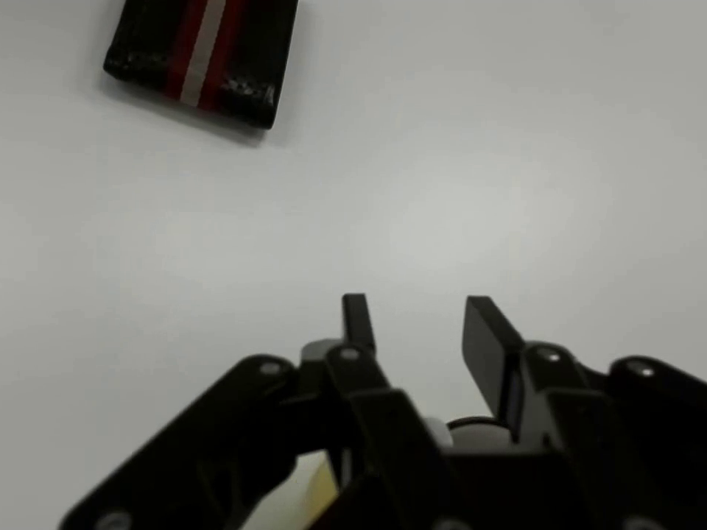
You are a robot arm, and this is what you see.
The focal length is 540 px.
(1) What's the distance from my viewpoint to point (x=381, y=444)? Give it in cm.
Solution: 9.0 centimeters
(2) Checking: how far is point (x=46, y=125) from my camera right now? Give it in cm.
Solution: 25.3 centimeters
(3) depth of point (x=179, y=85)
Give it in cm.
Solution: 26.8 centimeters
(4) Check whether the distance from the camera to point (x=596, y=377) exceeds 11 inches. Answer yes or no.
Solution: no
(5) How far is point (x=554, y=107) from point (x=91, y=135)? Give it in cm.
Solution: 33.0 centimeters
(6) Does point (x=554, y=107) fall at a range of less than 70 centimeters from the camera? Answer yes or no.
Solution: yes
